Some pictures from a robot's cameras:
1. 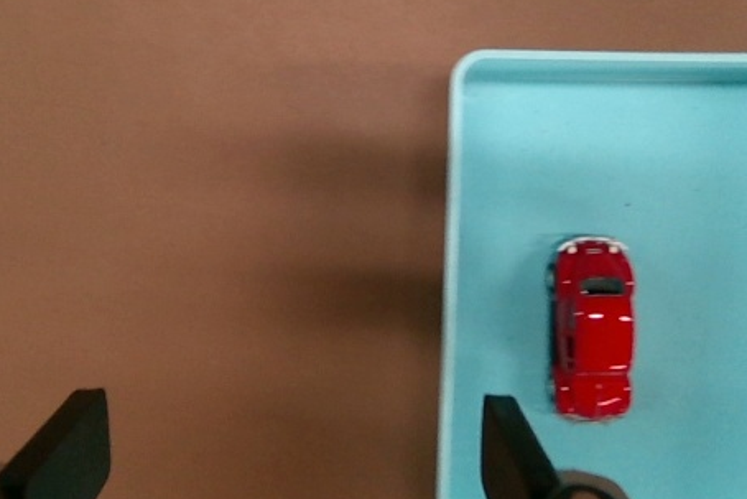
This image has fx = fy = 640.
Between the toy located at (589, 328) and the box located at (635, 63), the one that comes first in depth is the box.
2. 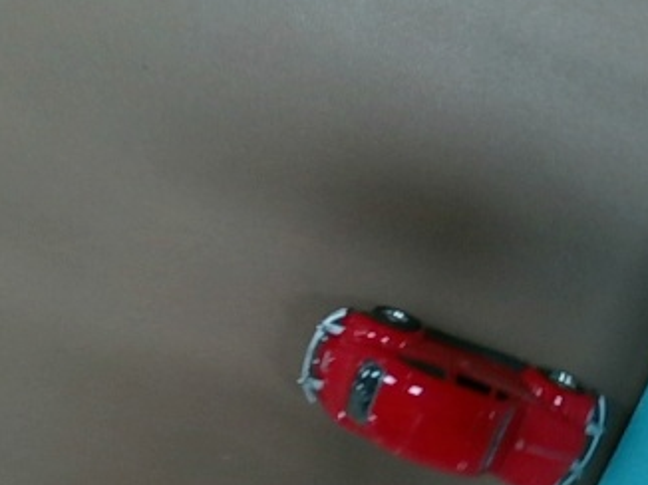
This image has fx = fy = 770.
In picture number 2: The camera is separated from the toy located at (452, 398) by 26.9 centimetres.
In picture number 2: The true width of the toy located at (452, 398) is 5.0 centimetres.
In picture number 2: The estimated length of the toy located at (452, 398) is 11.6 centimetres.
